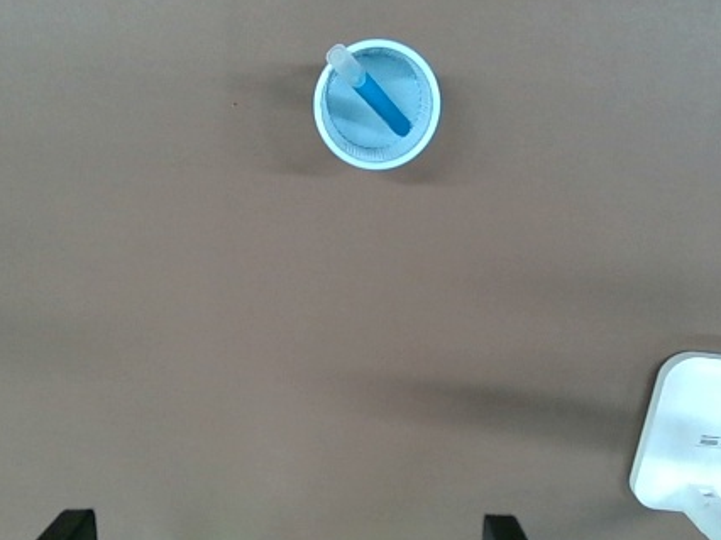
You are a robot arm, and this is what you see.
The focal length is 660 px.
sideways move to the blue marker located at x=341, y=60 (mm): right by 15
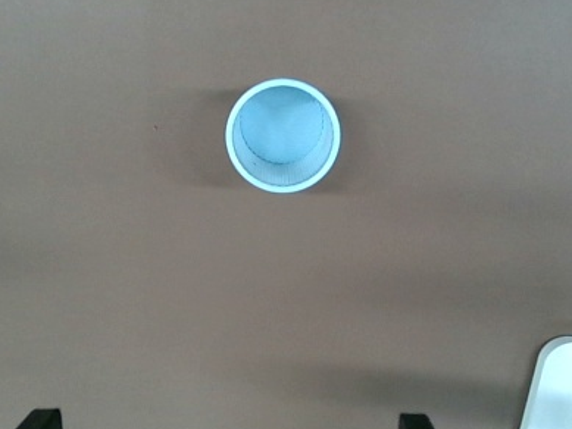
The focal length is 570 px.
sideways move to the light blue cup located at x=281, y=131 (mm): right by 21
